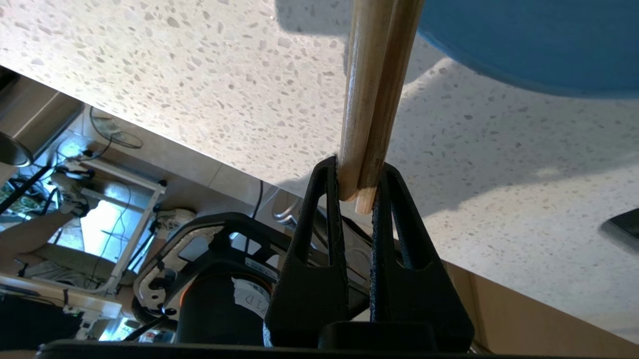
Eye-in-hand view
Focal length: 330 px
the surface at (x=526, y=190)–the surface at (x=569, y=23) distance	10.2 cm.
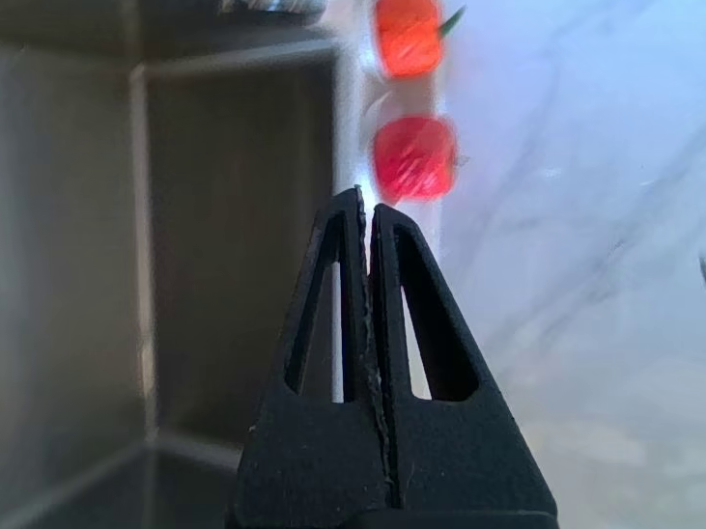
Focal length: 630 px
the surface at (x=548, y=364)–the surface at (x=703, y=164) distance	22.3 cm.
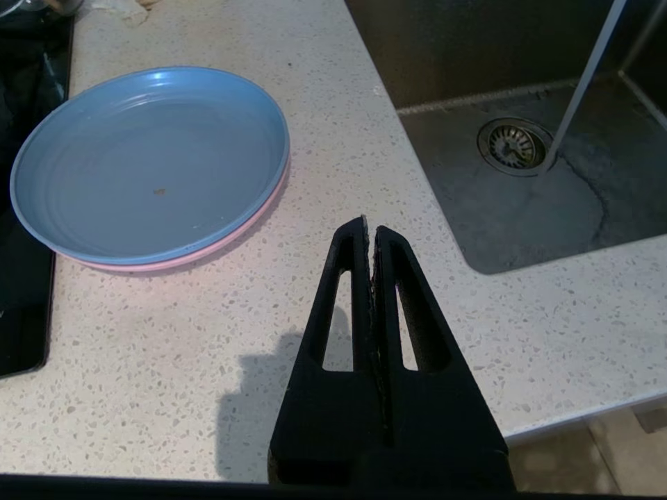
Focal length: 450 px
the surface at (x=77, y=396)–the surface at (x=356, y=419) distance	25.4 cm.
